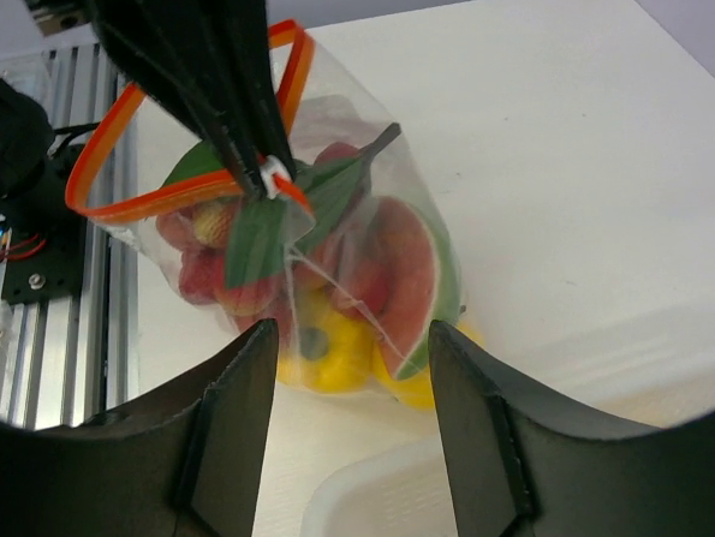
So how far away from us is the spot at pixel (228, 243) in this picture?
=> 0.225 m from the camera.
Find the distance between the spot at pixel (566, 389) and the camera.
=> The spot at pixel (566, 389) sits about 0.381 m away.
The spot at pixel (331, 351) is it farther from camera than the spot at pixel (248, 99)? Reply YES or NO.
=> YES
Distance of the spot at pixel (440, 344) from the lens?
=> About 0.131 m from the camera.
